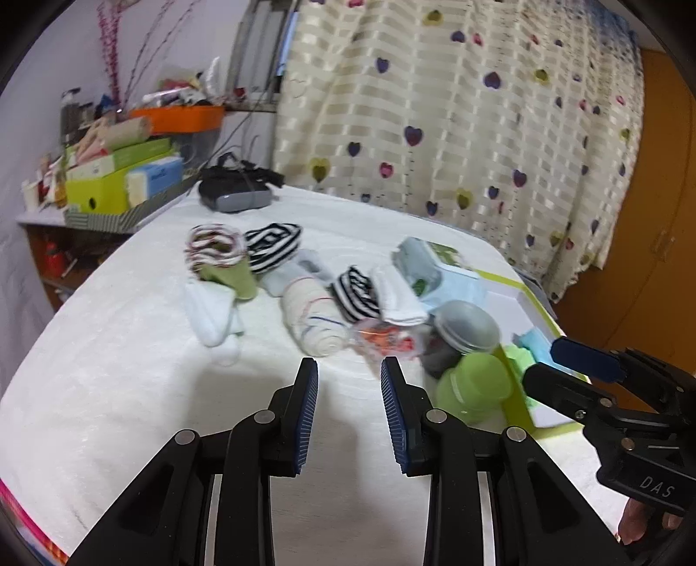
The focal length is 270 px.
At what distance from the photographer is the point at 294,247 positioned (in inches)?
10.93

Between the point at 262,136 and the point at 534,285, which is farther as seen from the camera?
the point at 534,285

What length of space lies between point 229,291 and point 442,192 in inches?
28.92

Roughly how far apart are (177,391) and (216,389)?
0.035 metres

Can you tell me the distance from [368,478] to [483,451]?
0.133 m

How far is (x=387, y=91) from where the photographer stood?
23.03 inches

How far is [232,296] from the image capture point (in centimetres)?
21.6

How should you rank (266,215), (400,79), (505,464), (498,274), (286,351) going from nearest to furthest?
(505,464), (286,351), (266,215), (498,274), (400,79)

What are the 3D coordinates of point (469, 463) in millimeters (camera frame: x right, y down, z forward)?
(32, 44, 55)

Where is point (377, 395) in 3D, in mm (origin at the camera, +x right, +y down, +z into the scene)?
(27, 88, 223)

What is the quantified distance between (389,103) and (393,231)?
1.382 feet

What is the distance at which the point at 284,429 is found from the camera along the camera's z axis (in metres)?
0.075

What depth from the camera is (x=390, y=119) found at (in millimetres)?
645

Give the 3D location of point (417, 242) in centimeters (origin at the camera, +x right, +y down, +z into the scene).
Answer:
(10.0, -7.6, 36.6)

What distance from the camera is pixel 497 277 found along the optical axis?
41.0 centimetres

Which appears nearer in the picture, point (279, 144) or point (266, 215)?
point (266, 215)

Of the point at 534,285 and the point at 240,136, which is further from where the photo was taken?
the point at 534,285

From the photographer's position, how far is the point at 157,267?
0.284m

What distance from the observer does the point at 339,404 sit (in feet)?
0.686

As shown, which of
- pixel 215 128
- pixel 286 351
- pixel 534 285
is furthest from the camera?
pixel 534 285

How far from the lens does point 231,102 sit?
0.615 meters

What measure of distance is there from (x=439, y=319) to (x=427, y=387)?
6.7 cm

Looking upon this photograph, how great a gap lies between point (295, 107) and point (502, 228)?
819 millimetres
